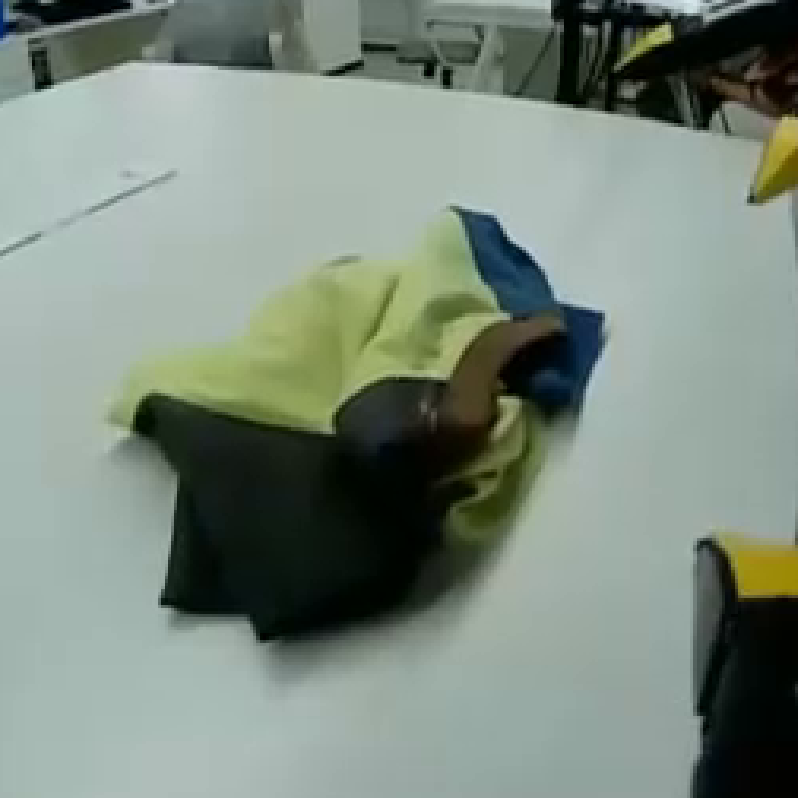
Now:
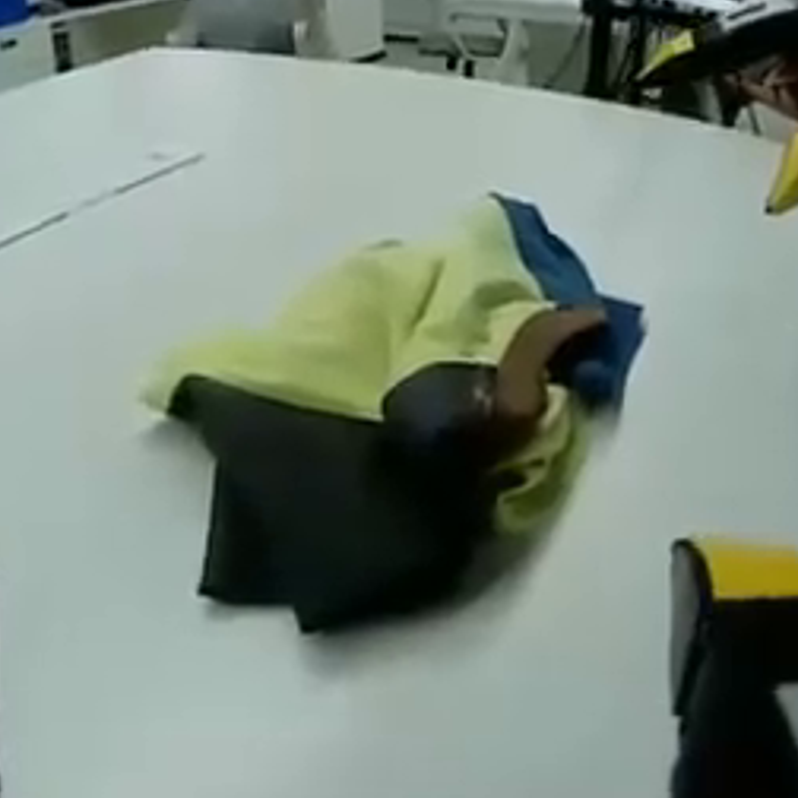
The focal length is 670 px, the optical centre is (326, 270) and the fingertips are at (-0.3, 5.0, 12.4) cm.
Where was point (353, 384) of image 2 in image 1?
[307, 400]
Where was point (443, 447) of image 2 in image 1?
[389, 462]
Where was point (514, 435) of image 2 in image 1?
[464, 447]
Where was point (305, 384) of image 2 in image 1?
[262, 400]
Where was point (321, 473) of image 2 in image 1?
[270, 491]
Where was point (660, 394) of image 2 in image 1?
[622, 399]
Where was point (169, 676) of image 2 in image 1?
[136, 686]
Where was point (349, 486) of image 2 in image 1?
[302, 500]
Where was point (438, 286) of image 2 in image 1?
[393, 301]
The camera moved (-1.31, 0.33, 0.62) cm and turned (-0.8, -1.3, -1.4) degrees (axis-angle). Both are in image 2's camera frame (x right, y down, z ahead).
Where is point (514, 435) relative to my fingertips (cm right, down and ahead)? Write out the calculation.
In image 1: (464, 447)
Lens distortion: too large to triangulate
Estimated depth ≈ 22.7 cm
Right of the camera ≈ 6.7 cm
Down from the camera ≈ 5.9 cm
Offset = (right, down, depth) − fingertips = (6.7, 5.9, 22.7) − (-0.3, 5.0, 12.4) = (7.0, 0.9, 10.3) cm
Would closing now pinch that exact spot? no
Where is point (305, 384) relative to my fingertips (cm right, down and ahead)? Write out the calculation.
In image 1: (262, 400)
Lens distortion: small
Corrected for the turn = (262, 400) rotated by (0.8, 1.3, 1.4) degrees = (274, 389)
Shift in x = 274 − 305 = -31 px
Pixels from centre = 274 − 326 = -52 px
Depth = (focal length × move right − pixels from centre × move ahead) ÷ shift = (670 × (-1.31) − (-52) × 0.62) ÷ (-31) = (-877.7 − (-32.24)) ÷ (-31) = -845.46 ÷ (-31) = 27.3 cm
Right of the camera = (x − centre x) × depth ÷ focal length = (305 − 326) × 27.3 ÷ 670 = -0.9 cm
Down from the camera = (y − centre y) × depth ÷ focal length = (384 − 270) × 27.3 ÷ 670 = 4.6 cm
Offset = (right, down, depth) − fingertips = (-0.9, 4.6, 27.3) − (-0.3, 5.0, 12.4) = (-0.6, -0.4, 14.9) cm
Would closing now pinch that exact spot? no
